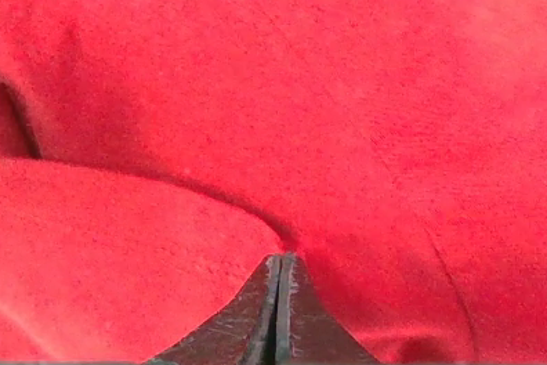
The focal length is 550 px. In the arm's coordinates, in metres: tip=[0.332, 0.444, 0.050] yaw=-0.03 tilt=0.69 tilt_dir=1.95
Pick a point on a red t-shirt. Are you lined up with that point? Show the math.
Red t-shirt: at (160, 79)
Going straight down, the gripper lands at: (309, 243)
Gap right in the image ≈ -0.051 m
Gap up in the image ≈ 0.050 m
Image right, in the arm's axes = (cos(yaw), sin(yaw)) = (cos(-0.03), sin(-0.03)) = (1.000, -0.030)
Image up, in the arm's axes = (-sin(yaw), cos(yaw)) = (0.030, 1.000)
Move = gap right × image right + gap up × image up = -0.051 × (1.000, -0.030) + 0.050 × (0.030, 1.000) = (-0.049, 0.052) m
Goal = tip + move = (0.332, 0.444) + (-0.049, 0.052) = (0.283, 0.496) m
Length of the move = √((-0.049)² + 0.052²) = 0.071 m
Lined up (within 0.02 m)? 0.071 ≥ 0.02, so no
